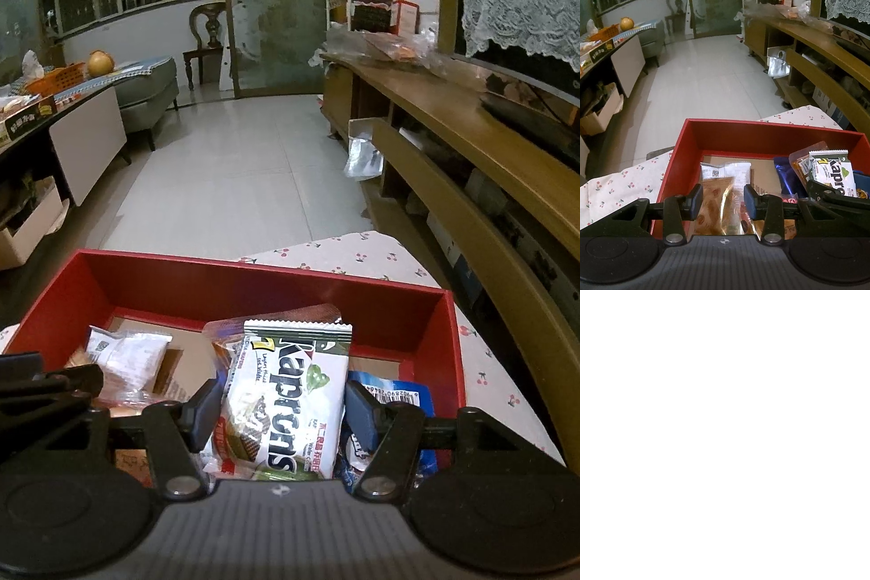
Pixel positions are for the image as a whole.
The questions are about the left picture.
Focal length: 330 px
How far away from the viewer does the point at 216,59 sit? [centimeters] 250.3 centimeters
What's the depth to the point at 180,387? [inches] 8.9 inches
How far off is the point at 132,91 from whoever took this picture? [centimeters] 111.9 centimeters
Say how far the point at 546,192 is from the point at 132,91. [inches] 58.2 inches
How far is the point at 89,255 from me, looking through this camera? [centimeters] 23.5 centimeters
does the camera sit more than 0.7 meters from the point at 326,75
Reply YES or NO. YES
